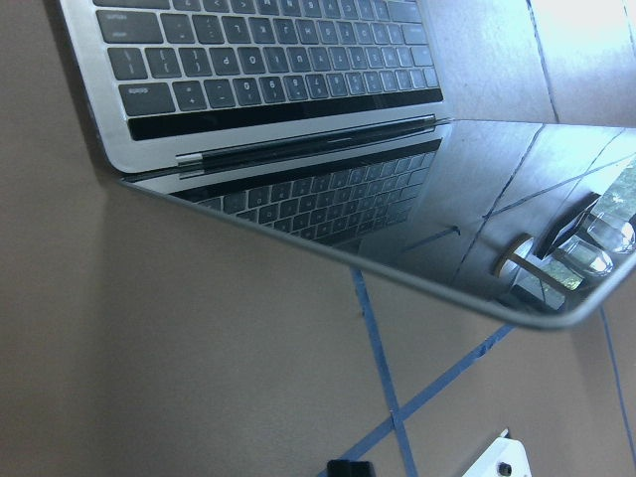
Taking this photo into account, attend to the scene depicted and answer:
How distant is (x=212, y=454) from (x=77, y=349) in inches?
3.59

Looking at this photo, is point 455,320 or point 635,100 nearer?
point 455,320

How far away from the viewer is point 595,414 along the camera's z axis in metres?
0.552

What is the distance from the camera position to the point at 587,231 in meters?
0.138

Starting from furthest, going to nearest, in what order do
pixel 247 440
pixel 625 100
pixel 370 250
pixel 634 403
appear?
pixel 625 100, pixel 634 403, pixel 247 440, pixel 370 250

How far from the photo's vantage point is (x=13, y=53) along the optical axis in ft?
0.684

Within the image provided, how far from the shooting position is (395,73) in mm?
369

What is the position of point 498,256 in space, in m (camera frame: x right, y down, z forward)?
(0.047, 0.004, 0.120)

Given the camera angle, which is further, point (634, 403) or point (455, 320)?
point (634, 403)

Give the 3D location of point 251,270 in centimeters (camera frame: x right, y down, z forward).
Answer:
(-4.0, 1.8, 27.5)

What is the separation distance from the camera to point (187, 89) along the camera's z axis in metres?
0.254

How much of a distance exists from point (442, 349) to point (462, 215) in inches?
9.80

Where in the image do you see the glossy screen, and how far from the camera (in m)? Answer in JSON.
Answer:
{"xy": [417, 219], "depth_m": 0.154}

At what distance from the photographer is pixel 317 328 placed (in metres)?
0.302

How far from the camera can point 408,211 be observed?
165 mm

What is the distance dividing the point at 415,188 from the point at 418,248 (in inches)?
3.17

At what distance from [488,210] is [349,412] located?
0.650ft

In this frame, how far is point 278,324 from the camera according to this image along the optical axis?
28.3cm
